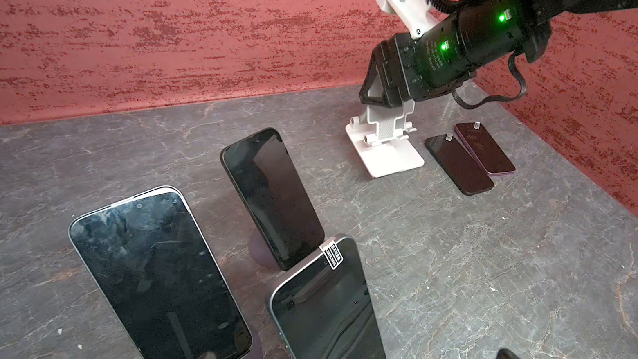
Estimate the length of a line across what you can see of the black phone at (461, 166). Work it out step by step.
Physical span ≈ 14.5 cm
Opposite edges: (435, 136), (482, 191)
Span in the image = sqrt((482 - 435)^2 + (191 - 136)^2) = 72 px
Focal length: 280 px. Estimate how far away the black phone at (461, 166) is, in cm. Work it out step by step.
Depth = focal length * physical span / span in the image = 280 * 14.5 / 72 = 56.4 cm
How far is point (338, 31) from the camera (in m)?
0.597
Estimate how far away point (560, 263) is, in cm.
43.3
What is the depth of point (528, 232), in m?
0.462
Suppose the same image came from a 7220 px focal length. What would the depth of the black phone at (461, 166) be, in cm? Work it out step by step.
Depth = focal length * physical span / span in the image = 7220 * 14.5 / 72 = 1454.0 cm
